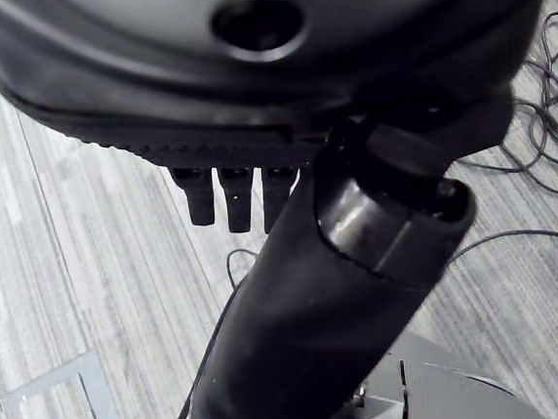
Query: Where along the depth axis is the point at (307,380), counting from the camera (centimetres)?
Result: ~6.7 centimetres.
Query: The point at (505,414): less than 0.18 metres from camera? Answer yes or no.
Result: Yes.
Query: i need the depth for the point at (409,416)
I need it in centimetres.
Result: ~8.8 centimetres.
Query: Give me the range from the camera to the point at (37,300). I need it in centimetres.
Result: ~75.4 centimetres.
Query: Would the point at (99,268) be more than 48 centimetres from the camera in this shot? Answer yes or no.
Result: Yes.
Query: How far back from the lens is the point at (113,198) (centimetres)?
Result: ~73.6 centimetres.
